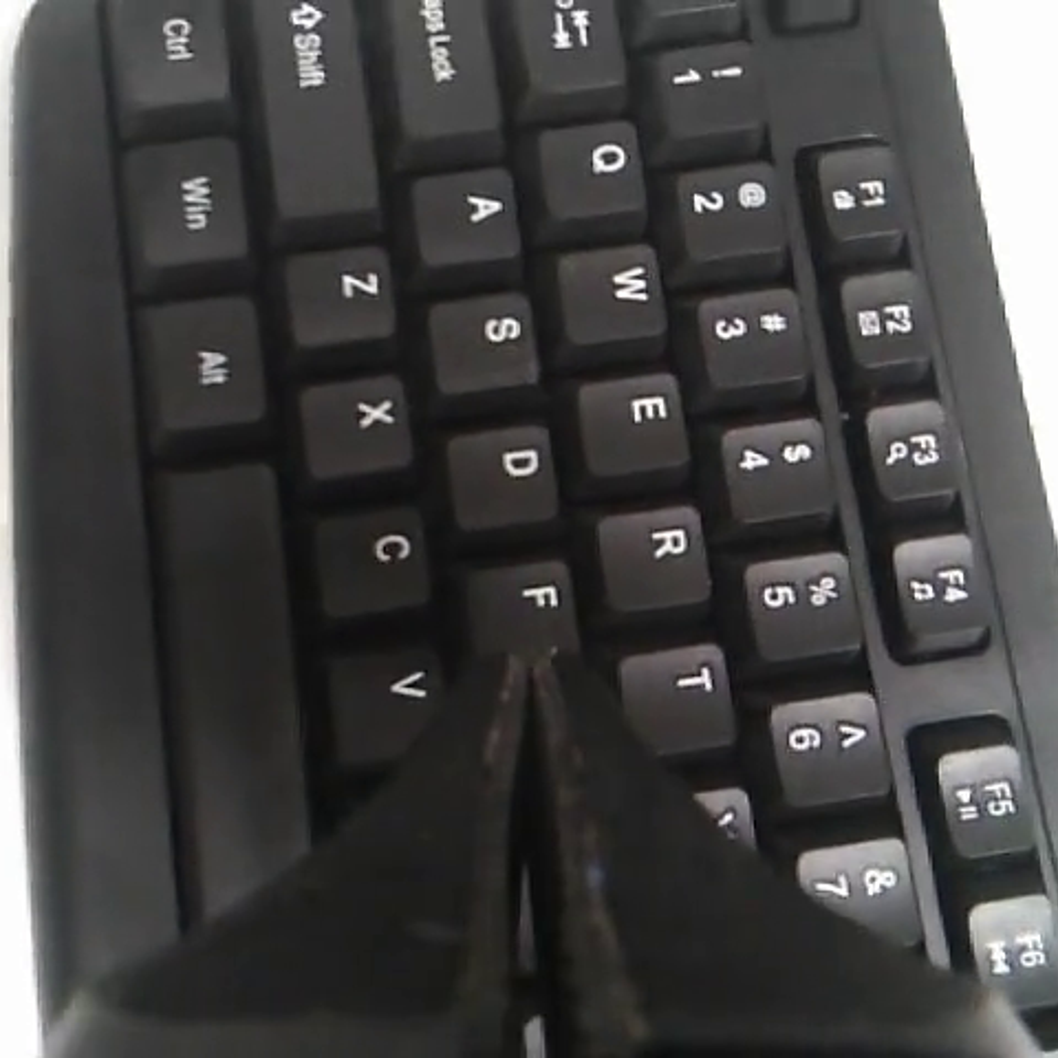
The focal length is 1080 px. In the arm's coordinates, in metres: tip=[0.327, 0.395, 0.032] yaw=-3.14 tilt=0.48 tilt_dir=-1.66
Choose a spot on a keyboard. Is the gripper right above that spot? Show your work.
Keyboard: at (459, 329)
Where the gripper would land: (513, 760)
Error right in the image ~ -0.009 m
Error up in the image ~ 0.059 m
Image right, in the arm's axes = (cos(yaw), sin(yaw)) = (cos(-3.14), sin(-3.14)) = (-1.000, -0.002)
Image up, in the arm's axes = (-sin(yaw), cos(yaw)) = (0.002, -1.000)
Move = error right * image right + error up * image up = -0.009 * (-1.000, -0.002) + 0.059 * (0.002, -1.000) = (0.009, -0.059) m
Goal = tip + move = (0.327, 0.395) + (0.009, -0.059) = (0.336, 0.336) m
Length of the move = sqrt(0.009**2 + (-0.059)**2) = 0.060 m
Lined up (within 0.02 m)? 0.060 >= 0.02, so no
